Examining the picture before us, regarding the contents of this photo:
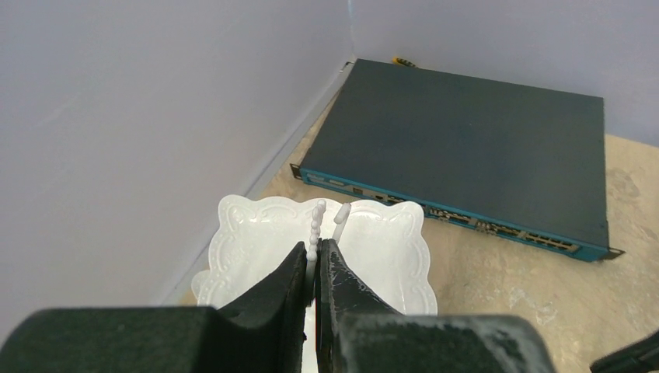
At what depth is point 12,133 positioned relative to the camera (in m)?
0.278

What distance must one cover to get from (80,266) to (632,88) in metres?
0.824

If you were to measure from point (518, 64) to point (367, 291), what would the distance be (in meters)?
0.655

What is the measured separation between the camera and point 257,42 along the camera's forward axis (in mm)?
489

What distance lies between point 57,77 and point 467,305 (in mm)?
517

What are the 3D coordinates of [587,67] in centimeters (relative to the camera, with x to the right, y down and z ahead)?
(41.6, -20.2, 54.4)

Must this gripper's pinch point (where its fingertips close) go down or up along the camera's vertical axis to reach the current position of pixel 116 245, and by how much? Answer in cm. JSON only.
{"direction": "down", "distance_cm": 4.4}

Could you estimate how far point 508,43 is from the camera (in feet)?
1.900

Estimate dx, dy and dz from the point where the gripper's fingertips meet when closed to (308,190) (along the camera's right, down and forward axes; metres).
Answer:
(-0.037, -0.023, 0.418)

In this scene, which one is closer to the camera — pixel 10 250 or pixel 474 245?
pixel 10 250

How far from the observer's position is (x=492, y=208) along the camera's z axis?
1.538 feet

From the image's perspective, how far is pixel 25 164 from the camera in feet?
0.962

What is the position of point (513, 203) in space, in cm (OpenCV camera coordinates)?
(25.3, 2.0, 47.0)

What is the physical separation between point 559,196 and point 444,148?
0.174m

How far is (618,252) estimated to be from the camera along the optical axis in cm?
42.6

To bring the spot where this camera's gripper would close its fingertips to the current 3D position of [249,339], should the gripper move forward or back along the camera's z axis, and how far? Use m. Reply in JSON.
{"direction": "back", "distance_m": 0.106}

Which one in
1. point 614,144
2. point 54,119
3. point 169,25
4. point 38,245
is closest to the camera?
point 54,119

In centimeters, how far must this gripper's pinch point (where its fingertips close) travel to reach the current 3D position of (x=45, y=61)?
30.3

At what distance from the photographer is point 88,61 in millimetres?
308

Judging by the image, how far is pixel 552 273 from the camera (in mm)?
455

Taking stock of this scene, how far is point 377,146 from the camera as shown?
1.792ft

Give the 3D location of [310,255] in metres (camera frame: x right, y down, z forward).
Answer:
(-0.009, 0.024, 0.122)

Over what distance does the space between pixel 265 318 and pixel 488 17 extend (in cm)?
65.0

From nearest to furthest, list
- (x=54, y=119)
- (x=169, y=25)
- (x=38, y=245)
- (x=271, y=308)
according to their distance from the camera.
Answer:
1. (x=271, y=308)
2. (x=54, y=119)
3. (x=38, y=245)
4. (x=169, y=25)

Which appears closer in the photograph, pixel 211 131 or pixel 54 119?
pixel 54 119

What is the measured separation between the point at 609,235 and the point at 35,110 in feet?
2.280

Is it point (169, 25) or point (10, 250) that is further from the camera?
point (169, 25)
